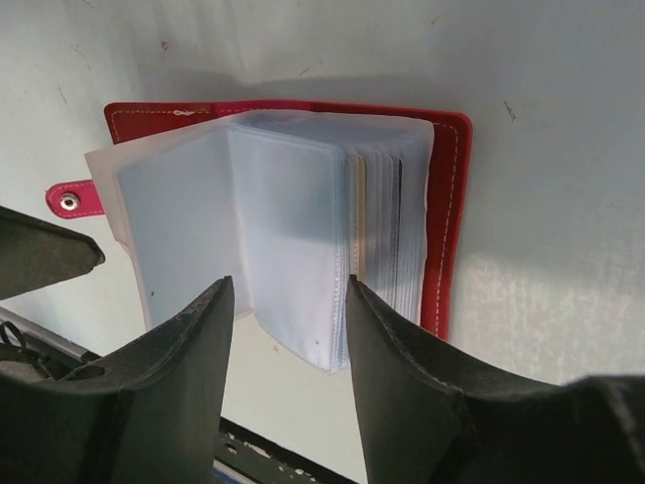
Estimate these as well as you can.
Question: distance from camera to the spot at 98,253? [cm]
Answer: Around 16.9 centimetres

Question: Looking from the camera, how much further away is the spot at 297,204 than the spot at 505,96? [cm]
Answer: Around 2.2 centimetres

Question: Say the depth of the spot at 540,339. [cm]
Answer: Around 15.3 centimetres

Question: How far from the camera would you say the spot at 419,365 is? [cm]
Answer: Around 7.9 centimetres

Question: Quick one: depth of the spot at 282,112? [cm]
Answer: Around 16.4 centimetres

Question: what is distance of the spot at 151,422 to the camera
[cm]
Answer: Around 6.1 centimetres

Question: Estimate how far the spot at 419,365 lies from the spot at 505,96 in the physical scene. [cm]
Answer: Around 8.6 centimetres

